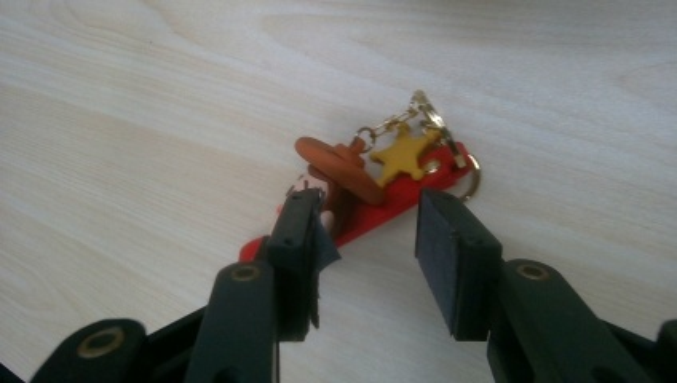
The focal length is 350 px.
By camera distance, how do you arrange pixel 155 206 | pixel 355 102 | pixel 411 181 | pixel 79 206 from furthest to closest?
1. pixel 79 206
2. pixel 155 206
3. pixel 355 102
4. pixel 411 181

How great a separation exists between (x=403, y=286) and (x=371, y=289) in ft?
0.047

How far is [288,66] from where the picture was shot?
6.33 inches

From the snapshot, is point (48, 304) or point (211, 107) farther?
point (48, 304)

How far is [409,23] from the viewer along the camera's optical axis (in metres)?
0.138

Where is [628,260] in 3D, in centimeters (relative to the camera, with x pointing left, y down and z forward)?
(-9.7, 2.3, 11.5)

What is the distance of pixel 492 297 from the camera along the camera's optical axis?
0.234 ft

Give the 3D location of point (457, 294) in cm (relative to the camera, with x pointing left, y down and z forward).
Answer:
(-2.5, 2.2, 7.3)

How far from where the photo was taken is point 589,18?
0.376ft

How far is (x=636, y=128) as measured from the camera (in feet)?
0.367

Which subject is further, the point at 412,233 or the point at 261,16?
the point at 261,16

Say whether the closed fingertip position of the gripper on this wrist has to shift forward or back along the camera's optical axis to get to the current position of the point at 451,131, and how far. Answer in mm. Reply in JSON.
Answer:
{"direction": "forward", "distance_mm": 22}

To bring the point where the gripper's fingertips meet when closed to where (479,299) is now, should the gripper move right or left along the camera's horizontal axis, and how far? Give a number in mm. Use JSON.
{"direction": "right", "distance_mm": 21}

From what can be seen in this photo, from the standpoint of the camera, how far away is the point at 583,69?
4.58 inches

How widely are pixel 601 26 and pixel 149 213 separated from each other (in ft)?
0.749

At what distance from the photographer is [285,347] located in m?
0.172

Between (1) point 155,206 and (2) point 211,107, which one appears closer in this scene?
(2) point 211,107

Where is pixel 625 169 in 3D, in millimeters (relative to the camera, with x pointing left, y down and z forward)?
(-95, -7, 114)

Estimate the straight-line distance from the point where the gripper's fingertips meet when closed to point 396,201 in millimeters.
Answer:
16

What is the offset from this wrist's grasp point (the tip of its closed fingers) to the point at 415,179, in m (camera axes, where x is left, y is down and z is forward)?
(-0.019, -0.011, 0.012)

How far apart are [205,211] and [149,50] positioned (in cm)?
9.8

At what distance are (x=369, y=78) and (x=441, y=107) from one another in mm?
33

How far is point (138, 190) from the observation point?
0.207m

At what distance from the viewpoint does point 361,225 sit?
122 millimetres

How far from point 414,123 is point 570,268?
77mm

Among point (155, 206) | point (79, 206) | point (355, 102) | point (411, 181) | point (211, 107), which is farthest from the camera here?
point (79, 206)

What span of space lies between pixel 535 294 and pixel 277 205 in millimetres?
126
